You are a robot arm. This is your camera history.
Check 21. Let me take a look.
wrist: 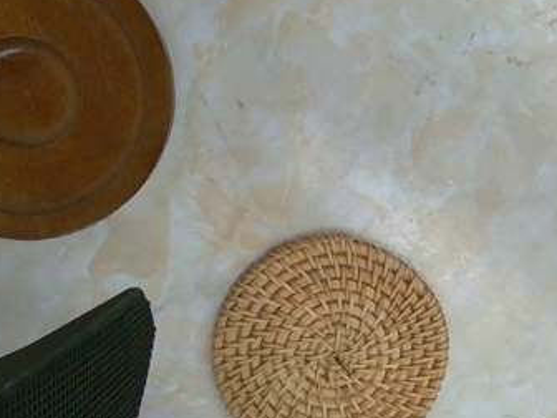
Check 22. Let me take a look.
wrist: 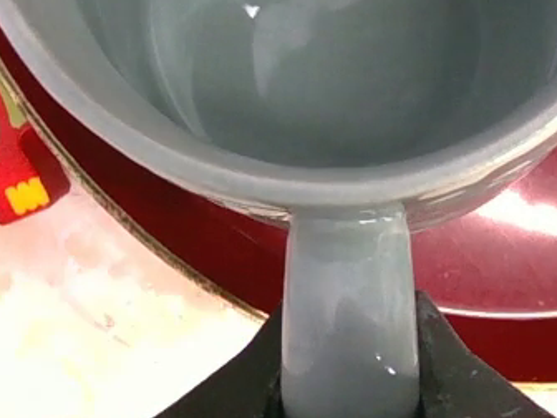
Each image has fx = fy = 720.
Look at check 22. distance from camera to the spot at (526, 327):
197 millimeters
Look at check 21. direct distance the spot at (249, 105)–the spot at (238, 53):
20 millimeters
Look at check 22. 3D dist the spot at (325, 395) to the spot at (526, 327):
123 millimeters
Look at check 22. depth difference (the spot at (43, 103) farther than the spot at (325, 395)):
72 millimeters
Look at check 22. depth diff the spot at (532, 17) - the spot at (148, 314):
-79 millimeters
